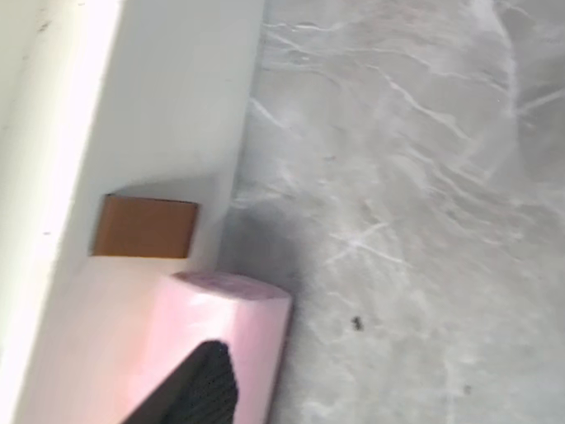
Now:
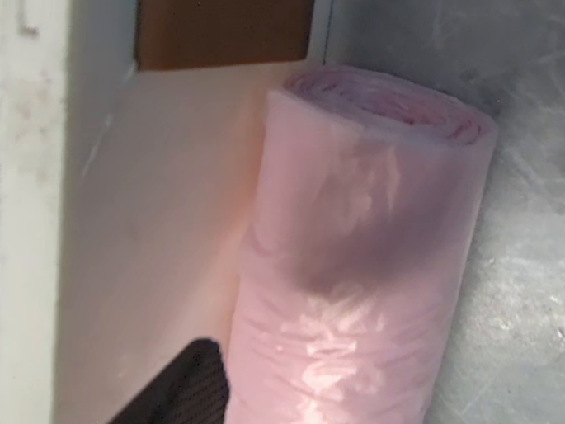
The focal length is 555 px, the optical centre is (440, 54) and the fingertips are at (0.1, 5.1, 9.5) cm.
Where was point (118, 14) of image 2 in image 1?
[87, 226]
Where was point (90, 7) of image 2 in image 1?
[75, 222]
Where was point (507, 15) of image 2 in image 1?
[311, 235]
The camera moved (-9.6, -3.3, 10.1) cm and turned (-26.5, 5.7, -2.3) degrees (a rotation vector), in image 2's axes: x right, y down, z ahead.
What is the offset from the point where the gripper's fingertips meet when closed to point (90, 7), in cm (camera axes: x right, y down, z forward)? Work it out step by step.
In image 1: (75, 222)
Lens distortion: small, but non-square pixels can throw off triangulation
Depth ≈ 8.3 cm
Right of the camera = (x - centre x) · depth / focal length = (90 - 440) · 8.3 / 555 = -5.2 cm
Down from the camera = (y - centre y) · depth / focal length = (7 - 54) · 8.3 / 555 = -0.7 cm
From the fingertips = (right, down, depth) - fingertips = (-5.2, -0.7, 8.3) - (0.1, 5.1, 9.5) = (-5.3, -5.8, -1.2) cm
Between the fingers? no
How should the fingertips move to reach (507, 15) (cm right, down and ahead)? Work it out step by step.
In image 1: (311, 235)
Lens distortion: small
Without the rotation = (311, 235) rotated by (26.5, -5.7, 2.3) degrees = (254, -34)
Disparity in x = 254 - 507 = -253 px
Pixels from centre = 254 - 440 = -186 px
Depth = (focal length · move right - pixels from centre · move ahead) / disparity = (555 · (-9.6) - (-186) · 10.1) / (-253) = (-5328 - (-1878.6)) / (-253) = -3449.4 / (-253) = 13.6 cm
Right of the camera = (x - centre x) · depth / focal length = (507 - 440) · 13.6 / 555 = 1.6 cm
Down from the camera = (y - centre y) · depth / focal length = (15 - 54) · 13.6 / 555 = -1.0 cm
From the fingertips = (right, down, depth) - fingertips = (1.6, -1.0, 13.6) - (0.1, 5.1, 9.5) = (1.5, -6.1, 4.1) cm
Between the fingers? no
